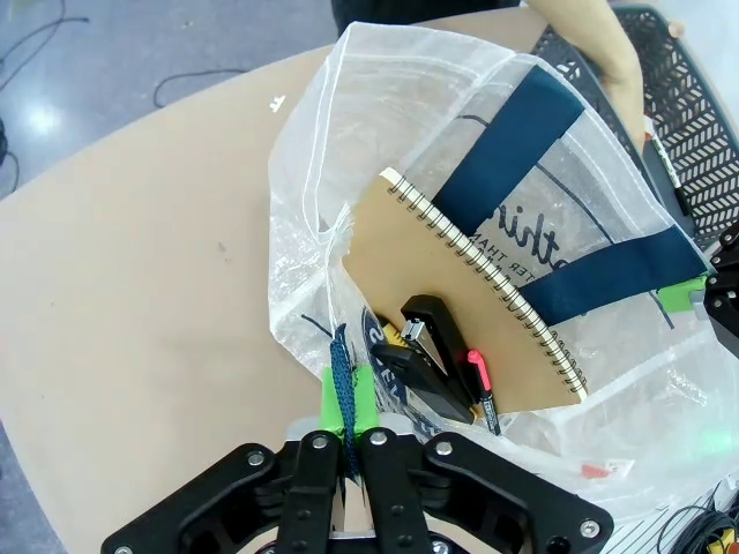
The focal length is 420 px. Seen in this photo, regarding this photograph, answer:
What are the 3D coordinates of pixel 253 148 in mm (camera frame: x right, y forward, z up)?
(-113, 384, 132)

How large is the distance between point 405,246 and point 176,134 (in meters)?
0.287

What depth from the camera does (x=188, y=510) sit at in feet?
0.254

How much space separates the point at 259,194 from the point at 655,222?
1.067ft

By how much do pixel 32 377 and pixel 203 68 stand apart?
4.497 ft

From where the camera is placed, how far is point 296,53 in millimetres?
1381

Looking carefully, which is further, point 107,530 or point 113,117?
point 113,117

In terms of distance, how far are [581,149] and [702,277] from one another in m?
0.099

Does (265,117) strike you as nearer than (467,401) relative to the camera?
No

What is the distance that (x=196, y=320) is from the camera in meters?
0.356

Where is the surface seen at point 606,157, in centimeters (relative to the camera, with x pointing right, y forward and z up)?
(11.6, 17.6, 6.2)

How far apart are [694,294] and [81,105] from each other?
1816 millimetres

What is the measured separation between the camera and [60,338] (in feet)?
1.088

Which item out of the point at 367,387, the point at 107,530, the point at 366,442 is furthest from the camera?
the point at 107,530

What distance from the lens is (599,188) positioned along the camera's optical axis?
0.188 m

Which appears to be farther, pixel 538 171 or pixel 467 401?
pixel 467 401

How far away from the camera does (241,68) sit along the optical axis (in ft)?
4.411

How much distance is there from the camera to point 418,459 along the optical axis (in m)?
0.100

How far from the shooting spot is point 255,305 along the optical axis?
1.200 ft

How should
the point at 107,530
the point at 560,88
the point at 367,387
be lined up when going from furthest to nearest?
the point at 107,530
the point at 560,88
the point at 367,387

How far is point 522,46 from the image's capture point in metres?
0.448

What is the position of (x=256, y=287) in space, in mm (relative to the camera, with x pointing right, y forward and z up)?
(-101, 368, -4)

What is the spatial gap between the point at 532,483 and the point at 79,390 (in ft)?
1.332
